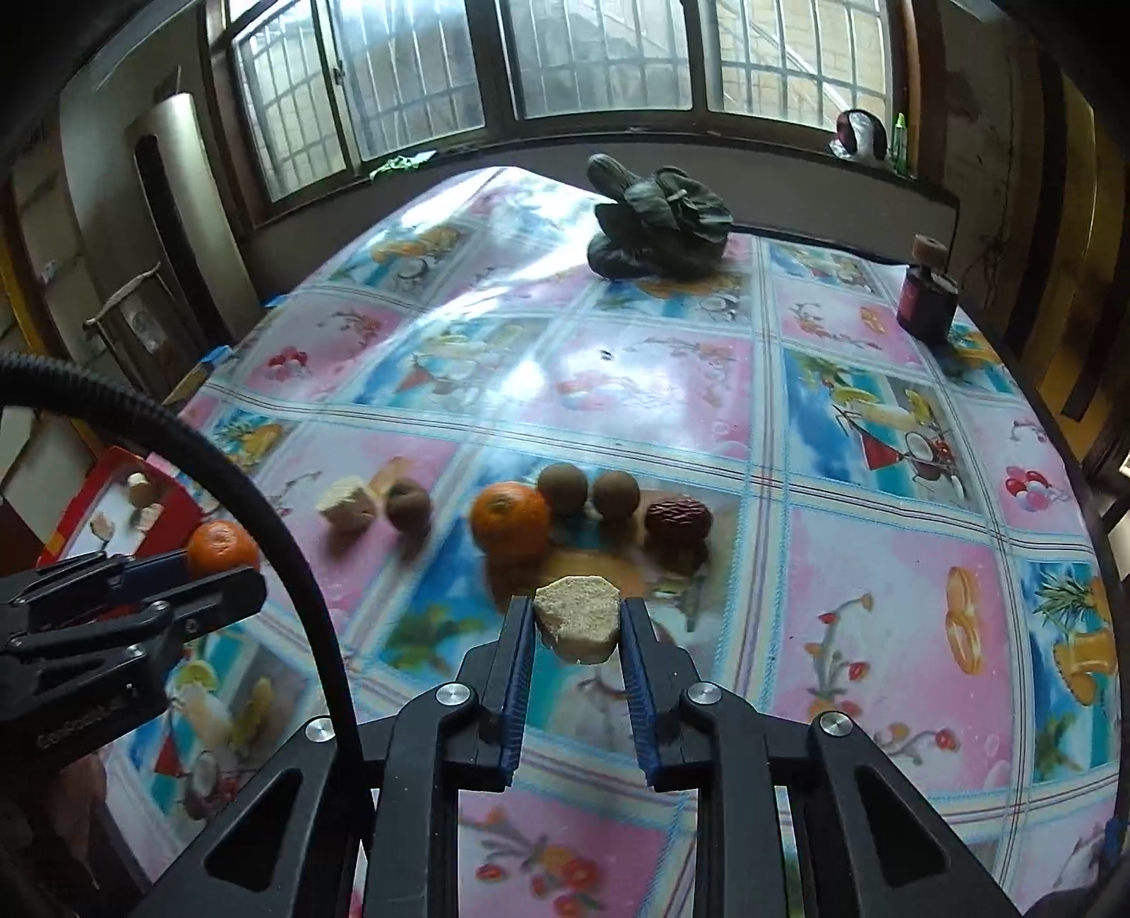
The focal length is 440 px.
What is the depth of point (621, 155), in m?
0.906
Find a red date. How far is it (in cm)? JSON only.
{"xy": [679, 520], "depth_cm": 17.0}
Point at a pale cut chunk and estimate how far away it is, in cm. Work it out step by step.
Pixel: (579, 616)
Edge pixels: (577, 576), (577, 663)
Size in the image = 663 - 576 = 87 px
Actual size ≈ 2.5 cm
Depth = focal length * actual size / size in the image = 440 * 2.5 / 87 = 12.6 cm
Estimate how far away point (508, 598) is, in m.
0.173
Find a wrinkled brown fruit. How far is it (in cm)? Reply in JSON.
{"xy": [411, 506], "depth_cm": 18.5}
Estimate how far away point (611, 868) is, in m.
0.102
